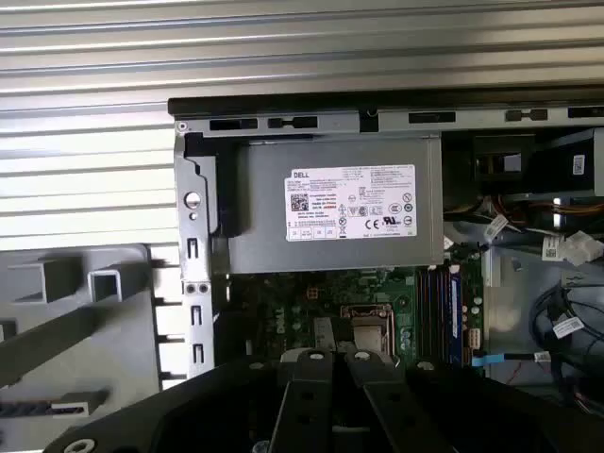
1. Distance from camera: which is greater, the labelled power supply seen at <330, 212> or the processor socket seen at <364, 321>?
The processor socket
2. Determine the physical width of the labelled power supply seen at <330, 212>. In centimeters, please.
About 7.7 cm
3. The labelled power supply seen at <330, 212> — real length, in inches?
About 4.8 in
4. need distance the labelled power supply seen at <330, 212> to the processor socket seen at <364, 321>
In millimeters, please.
About 182 mm
